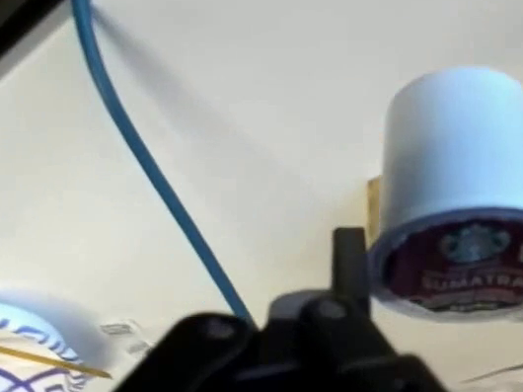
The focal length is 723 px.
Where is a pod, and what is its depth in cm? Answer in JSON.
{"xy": [470, 150], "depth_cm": 15.7}
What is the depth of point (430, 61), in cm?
40.8
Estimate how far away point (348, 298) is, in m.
0.130
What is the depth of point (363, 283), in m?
0.138
